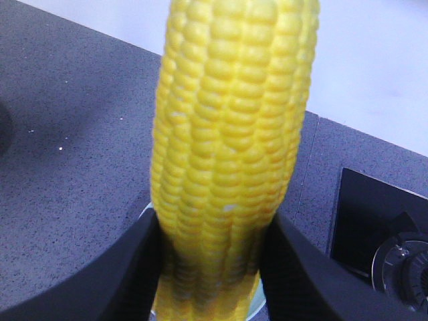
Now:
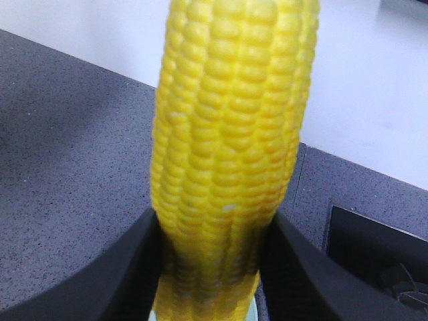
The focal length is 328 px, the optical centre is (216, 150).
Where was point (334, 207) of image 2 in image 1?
[344, 169]
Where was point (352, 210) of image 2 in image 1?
[361, 172]
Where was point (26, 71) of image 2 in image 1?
[61, 46]
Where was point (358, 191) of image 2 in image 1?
[366, 156]
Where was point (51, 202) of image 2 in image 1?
[91, 157]
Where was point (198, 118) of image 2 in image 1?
moved
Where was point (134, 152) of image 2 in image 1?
hidden
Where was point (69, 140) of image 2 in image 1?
[103, 106]
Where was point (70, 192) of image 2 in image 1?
[107, 150]
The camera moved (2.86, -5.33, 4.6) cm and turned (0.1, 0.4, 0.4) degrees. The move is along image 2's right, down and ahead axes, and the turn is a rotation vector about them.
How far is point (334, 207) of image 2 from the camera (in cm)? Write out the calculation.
In image 1: (344, 169)
Lens distortion: small
With the camera's turn undone = (344, 169) rotated by (-0.1, -0.4, -0.4) degrees = (342, 169)
Shift in y = 169 - 207 = -38 px
Pixels from centre = 169 - 150 = 19 px
Depth = (focal length × move down - pixels from centre × move ahead) / shift = (328 × (-5.33) - 19 × 4.6) / (-38) = (-1748.24 - 87.4) / (-38) = -1835.64 / (-38) = 48.3 cm
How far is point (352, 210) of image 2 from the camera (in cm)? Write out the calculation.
In image 1: (361, 172)
Lens distortion: small
With the camera's turn undone = (361, 172) rotated by (-0.1, -0.4, -0.4) degrees = (358, 172)
Shift in y = 172 - 210 = -38 px
Pixels from centre = 172 - 150 = 22 px
Depth = (focal length × move down - pixels from centre × move ahead) / shift = (328 × (-5.33) - 22 × 4.6) / (-38) = (-1748.24 - 101.2) / (-38) = -1849.44 / (-38) = 48.7 cm
